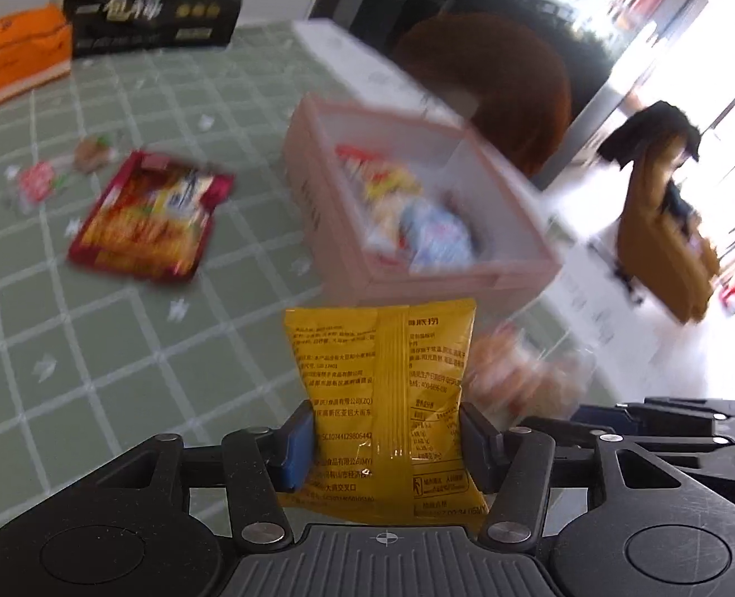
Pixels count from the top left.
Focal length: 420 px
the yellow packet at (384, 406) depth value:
131 millimetres
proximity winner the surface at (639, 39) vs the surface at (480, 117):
the surface at (480, 117)
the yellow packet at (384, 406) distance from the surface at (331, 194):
195 millimetres
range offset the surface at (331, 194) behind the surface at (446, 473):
169 millimetres
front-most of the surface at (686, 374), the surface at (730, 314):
the surface at (686, 374)
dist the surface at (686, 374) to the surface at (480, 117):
2294 millimetres
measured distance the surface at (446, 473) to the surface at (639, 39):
2210 millimetres
